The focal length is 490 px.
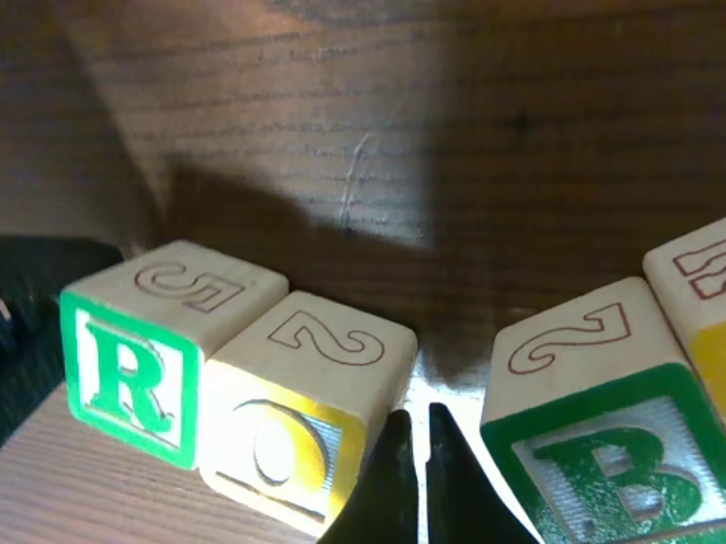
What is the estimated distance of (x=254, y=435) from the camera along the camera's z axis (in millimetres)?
85

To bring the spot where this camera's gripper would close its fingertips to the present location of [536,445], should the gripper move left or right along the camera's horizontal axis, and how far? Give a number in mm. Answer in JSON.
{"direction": "right", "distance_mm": 17}

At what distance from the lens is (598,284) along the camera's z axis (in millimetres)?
87

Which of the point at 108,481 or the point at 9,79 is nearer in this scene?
the point at 9,79

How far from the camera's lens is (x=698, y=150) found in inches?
2.91

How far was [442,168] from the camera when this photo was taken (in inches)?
3.52

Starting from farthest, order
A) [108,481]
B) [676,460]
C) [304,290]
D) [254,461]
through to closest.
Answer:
[108,481]
[304,290]
[254,461]
[676,460]

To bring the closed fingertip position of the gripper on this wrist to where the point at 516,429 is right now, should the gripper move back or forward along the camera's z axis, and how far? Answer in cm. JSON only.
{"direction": "back", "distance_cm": 2.7}

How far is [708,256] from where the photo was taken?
69 millimetres

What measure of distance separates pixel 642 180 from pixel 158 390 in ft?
0.299

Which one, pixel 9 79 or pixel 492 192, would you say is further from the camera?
pixel 9 79

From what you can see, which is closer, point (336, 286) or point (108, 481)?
point (336, 286)

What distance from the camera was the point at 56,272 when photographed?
0.097m

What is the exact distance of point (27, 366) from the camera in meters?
0.094

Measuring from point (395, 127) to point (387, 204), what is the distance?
1.5 centimetres

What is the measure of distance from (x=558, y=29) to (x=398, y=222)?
0.141ft

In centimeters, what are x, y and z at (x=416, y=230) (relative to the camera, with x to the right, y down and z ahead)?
(1.1, -0.8, 9.5)

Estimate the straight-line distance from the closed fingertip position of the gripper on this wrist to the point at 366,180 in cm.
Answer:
5.3

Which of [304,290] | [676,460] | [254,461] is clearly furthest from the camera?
[304,290]

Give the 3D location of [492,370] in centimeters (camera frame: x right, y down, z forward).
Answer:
(2.2, 1.7, 8.1)

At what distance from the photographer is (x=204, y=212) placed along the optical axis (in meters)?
0.111

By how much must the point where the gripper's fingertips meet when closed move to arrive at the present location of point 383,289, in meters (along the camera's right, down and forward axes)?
(-0.003, -0.031, 0.008)

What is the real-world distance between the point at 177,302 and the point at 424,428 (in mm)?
59

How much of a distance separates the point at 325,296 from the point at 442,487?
5.2 cm

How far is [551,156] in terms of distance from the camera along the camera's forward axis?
8.2 cm

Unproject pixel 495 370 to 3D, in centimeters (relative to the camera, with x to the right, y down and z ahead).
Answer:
(2.2, 1.7, 8.0)

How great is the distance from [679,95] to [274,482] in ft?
0.303
